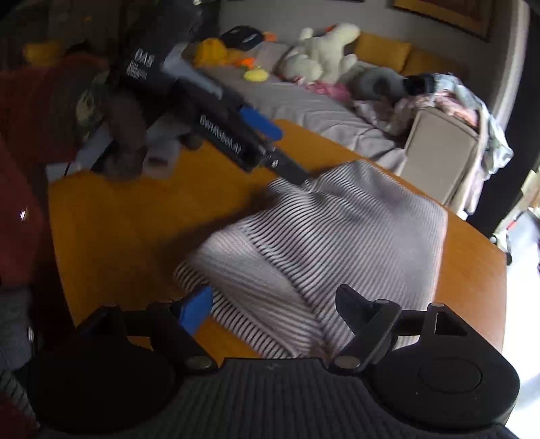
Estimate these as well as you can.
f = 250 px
The grey-covered bed located at [303, 104] or the spot at [148, 215]: which one is farther away from the camera? the grey-covered bed located at [303, 104]
The spot at [181, 86] or the spot at [443, 295]: which one is farther away from the camera? the spot at [443, 295]
The spot at [469, 323] or the spot at [240, 75]: which one is farther away from the camera? the spot at [240, 75]
The spot at [218, 40] or the spot at [473, 311]: which one is farther away from the camera? the spot at [218, 40]
